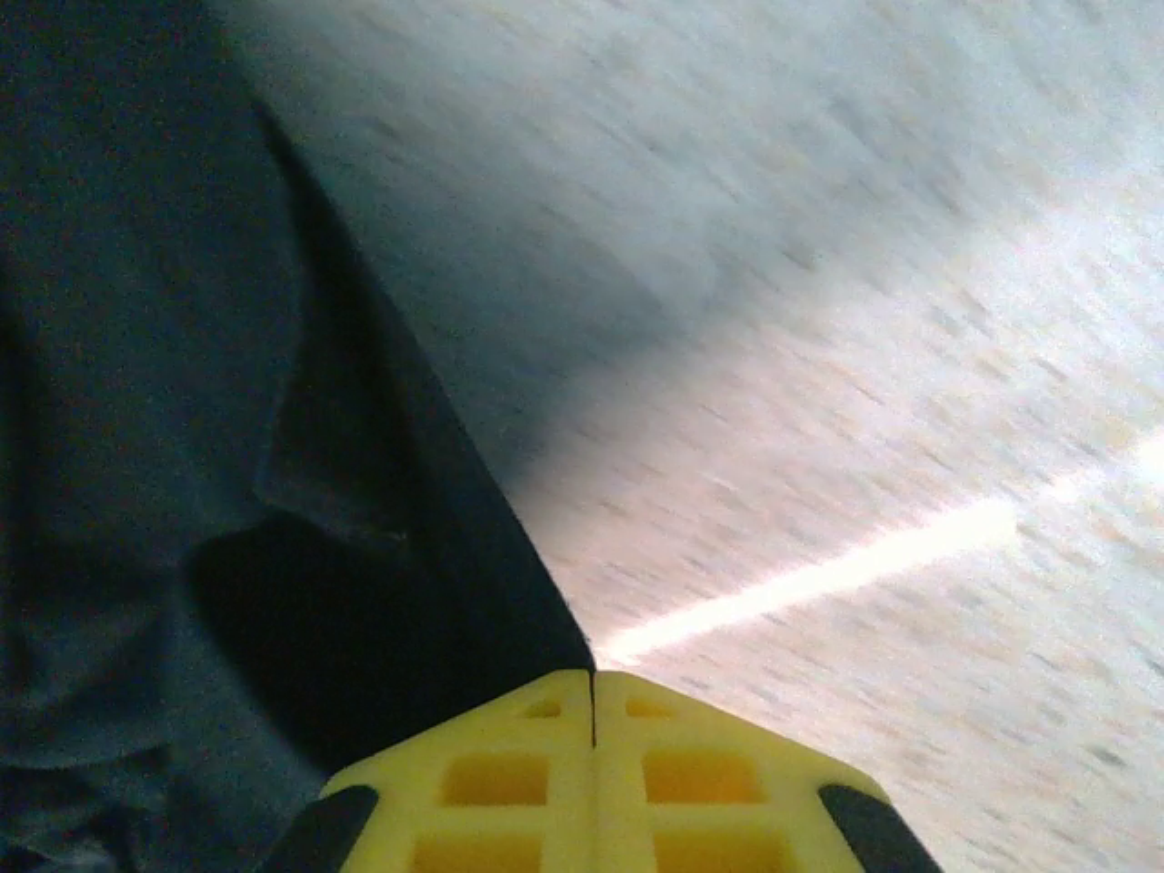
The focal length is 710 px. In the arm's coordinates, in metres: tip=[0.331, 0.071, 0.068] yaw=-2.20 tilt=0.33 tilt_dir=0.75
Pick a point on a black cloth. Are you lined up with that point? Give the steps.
Black cloth: at (268, 562)
Where the gripper would land: (685, 506)
Error right in the picture ≈ -0.089 m
Error up in the picture ≈ -0.018 m
Picture right, in the arm's axes = (cos(yaw), sin(yaw)) = (cos(-2.20), sin(-2.20)) = (-0.589, -0.808)
Picture up, in the arm's axes = (-sin(yaw), cos(yaw)) = (0.808, -0.589)
Move = error right * picture right + error up * picture up = -0.089 * (-0.589, -0.808) + (-0.018) * (0.808, -0.589) = (0.038, 0.083) m
New position = tip + move = (0.331, 0.071) + (0.038, 0.083) = (0.369, 0.154) m
Length of the move = sqrt(0.038^2 + 0.083^2) = 0.091 m
Lined up (within 0.02 m)? 0.091 >= 0.02, so no
